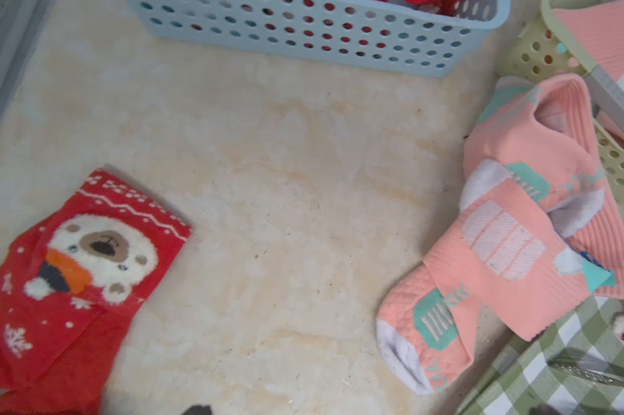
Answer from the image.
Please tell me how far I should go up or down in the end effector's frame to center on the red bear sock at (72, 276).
down: 1.5 inches

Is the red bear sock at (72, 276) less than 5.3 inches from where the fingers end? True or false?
false

